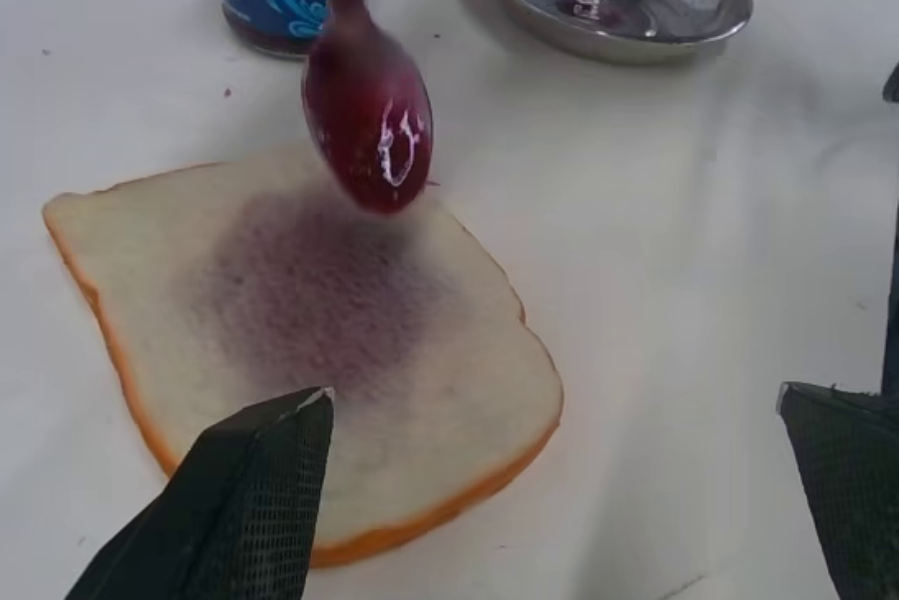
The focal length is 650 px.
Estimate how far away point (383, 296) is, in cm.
17.5
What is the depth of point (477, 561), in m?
0.148
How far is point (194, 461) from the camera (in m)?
0.071
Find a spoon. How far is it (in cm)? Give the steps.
Pixel: (365, 99)
Opposite edges: (304, 111), (408, 57)
Apparent span = sqrt((408 - 304)^2 + (111 - 57)^2) = 117 px
Real span: about 2.8 cm
Distance = focal length * real span / apparent span = 650 * 2.8 / 117 = 15.6 cm
